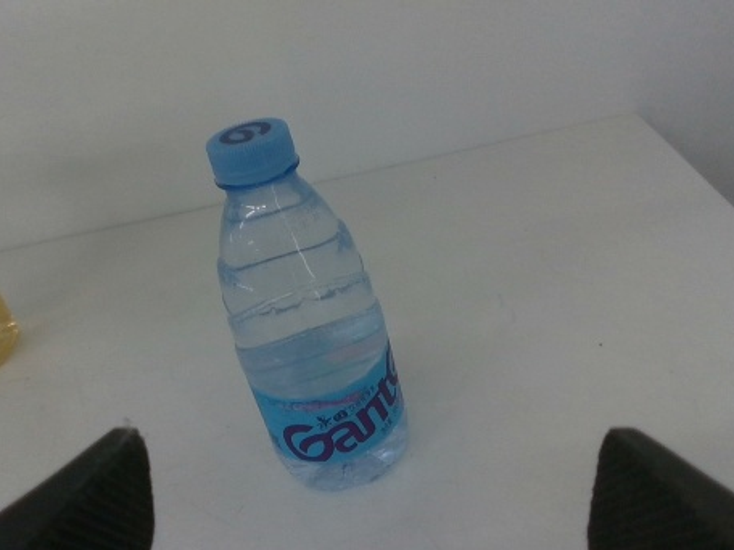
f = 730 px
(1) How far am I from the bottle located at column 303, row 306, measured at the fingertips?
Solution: 0.166 m
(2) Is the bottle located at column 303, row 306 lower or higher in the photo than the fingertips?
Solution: higher
